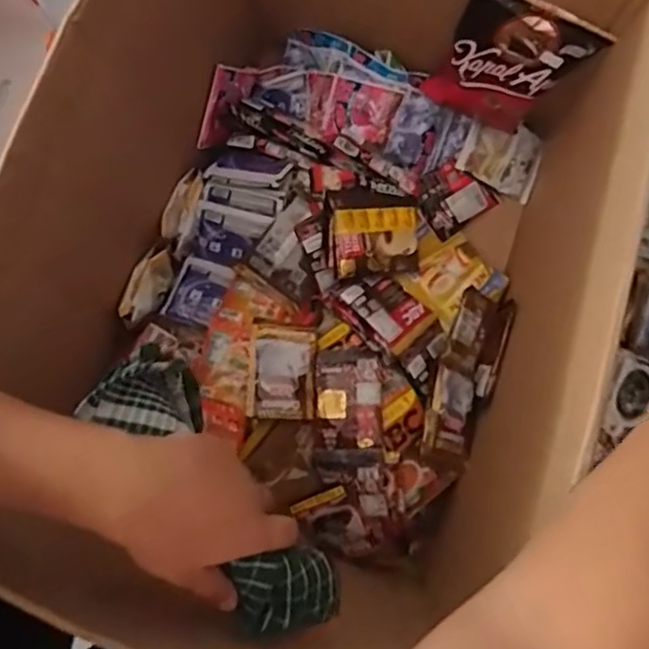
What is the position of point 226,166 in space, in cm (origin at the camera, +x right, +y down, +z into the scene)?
(-11.7, -18.9, 69.5)

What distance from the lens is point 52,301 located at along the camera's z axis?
0.533 metres

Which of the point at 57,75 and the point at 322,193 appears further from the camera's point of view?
the point at 322,193

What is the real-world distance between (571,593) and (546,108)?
23.64 inches

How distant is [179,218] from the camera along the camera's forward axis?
0.689 meters

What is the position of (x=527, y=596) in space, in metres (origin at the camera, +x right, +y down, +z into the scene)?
(0.088, 0.117, 0.274)

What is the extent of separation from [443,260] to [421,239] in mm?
37

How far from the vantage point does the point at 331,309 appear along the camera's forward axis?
27.02 inches

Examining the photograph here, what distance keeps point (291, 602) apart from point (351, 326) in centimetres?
31.5

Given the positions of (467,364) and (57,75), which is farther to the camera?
(467,364)

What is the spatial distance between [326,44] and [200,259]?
30.0 centimetres

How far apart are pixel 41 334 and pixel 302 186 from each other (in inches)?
13.00

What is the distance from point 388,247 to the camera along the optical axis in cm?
66.8

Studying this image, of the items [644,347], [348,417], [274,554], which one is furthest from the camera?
[348,417]

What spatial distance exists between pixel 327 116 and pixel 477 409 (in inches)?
14.70

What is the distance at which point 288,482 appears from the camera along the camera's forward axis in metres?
0.637

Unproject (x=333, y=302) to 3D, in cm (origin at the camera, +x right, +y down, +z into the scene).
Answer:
(1.0, -2.7, 68.2)

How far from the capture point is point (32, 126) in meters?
0.415

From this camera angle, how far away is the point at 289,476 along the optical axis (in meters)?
0.637

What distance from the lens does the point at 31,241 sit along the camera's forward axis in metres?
0.473

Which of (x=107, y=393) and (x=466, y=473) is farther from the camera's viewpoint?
(x=466, y=473)

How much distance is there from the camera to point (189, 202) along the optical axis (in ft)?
2.231

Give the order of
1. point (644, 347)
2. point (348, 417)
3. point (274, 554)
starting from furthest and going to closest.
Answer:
point (348, 417)
point (644, 347)
point (274, 554)
